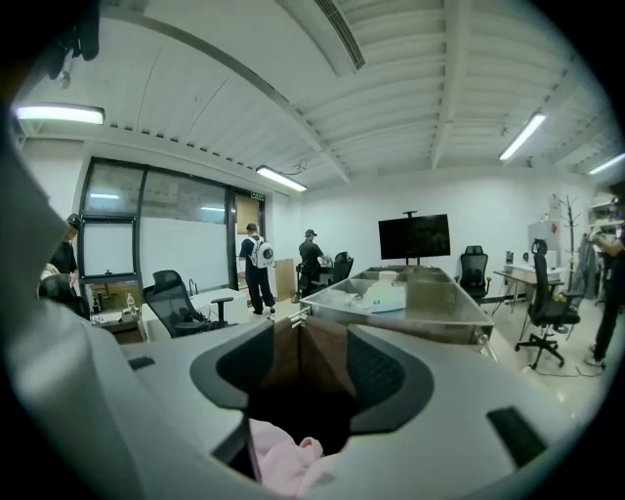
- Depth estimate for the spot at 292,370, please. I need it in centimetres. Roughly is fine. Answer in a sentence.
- Along the camera's viewing axis, the spot at 292,370 is 34 cm out.
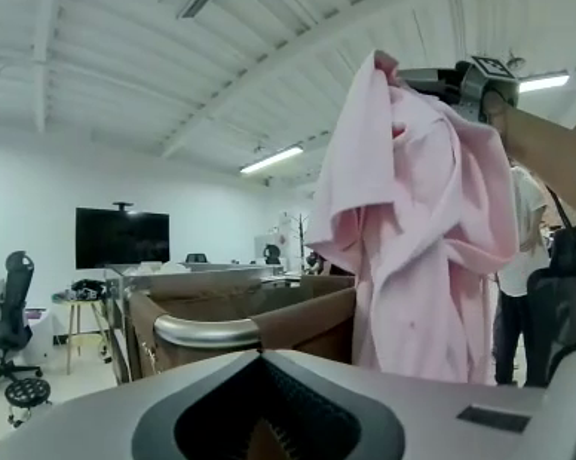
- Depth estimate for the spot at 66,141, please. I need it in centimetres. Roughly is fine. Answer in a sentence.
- Along the camera's viewing axis, the spot at 66,141 is 203 cm out.
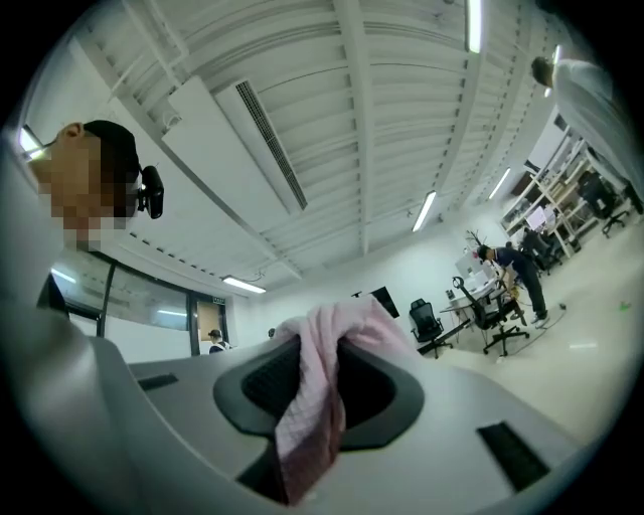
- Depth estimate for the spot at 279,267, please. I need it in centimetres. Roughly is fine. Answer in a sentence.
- Along the camera's viewing axis, the spot at 279,267 is 348 cm out.
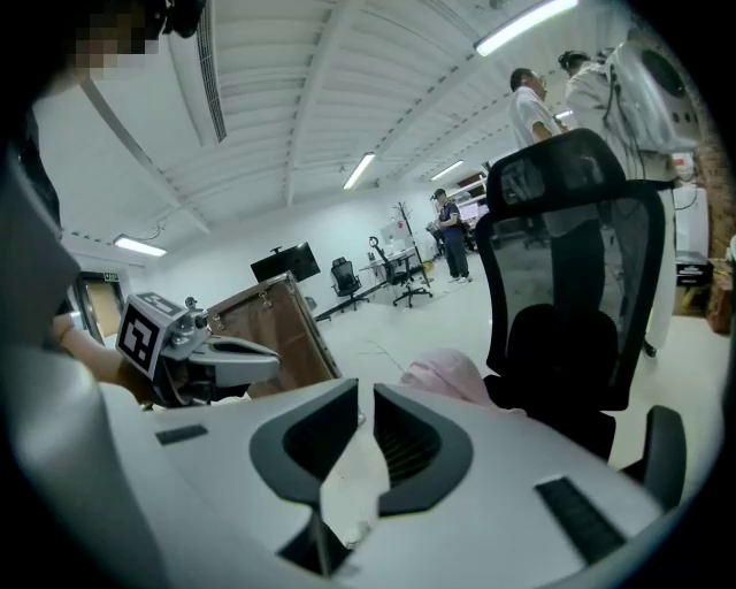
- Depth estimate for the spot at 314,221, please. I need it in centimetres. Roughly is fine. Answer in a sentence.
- Along the camera's viewing axis, the spot at 314,221 is 388 cm out.
